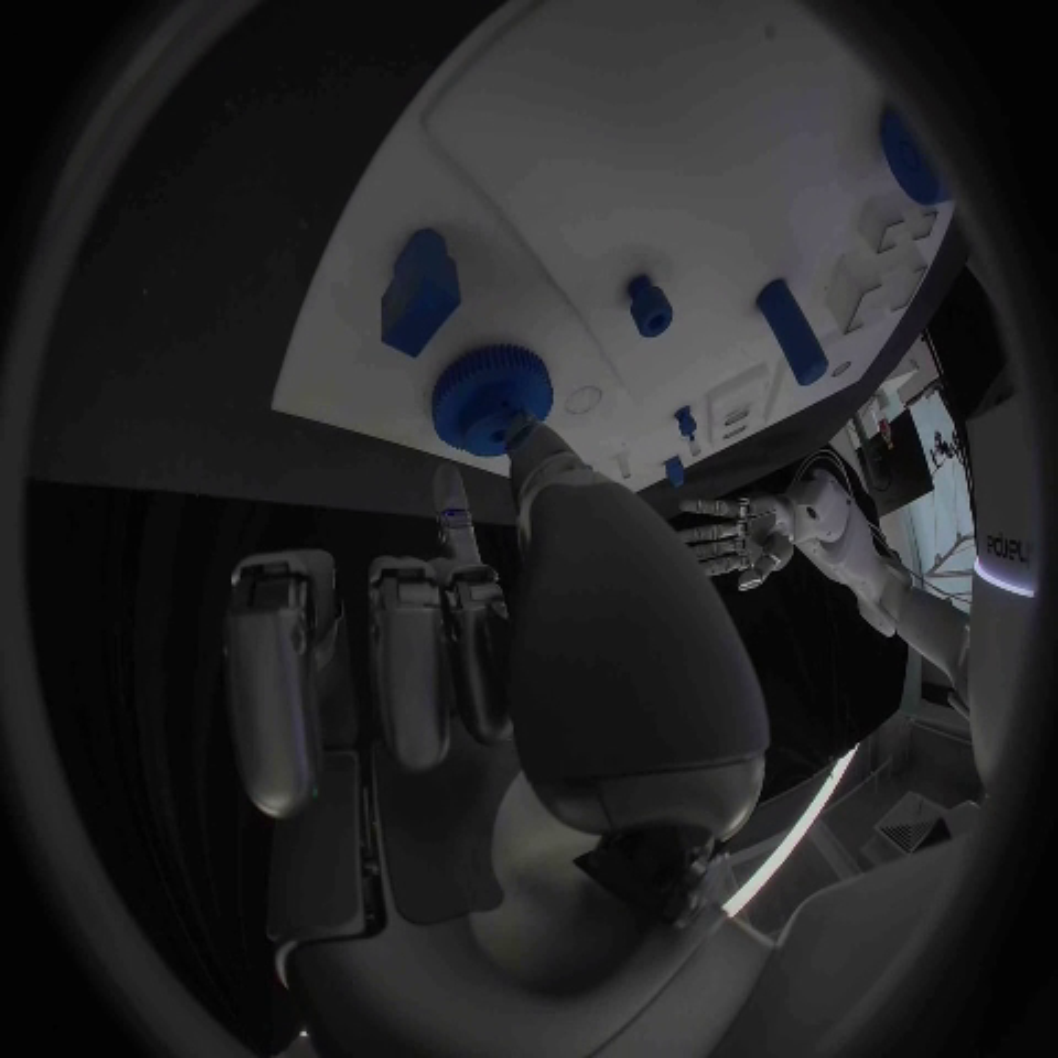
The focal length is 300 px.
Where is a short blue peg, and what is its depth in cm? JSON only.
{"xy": [646, 305], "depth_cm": 8.2}
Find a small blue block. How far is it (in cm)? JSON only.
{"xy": [417, 289], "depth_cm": 6.0}
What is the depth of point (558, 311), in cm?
10.8
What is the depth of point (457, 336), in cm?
10.8
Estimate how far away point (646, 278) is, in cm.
8.3
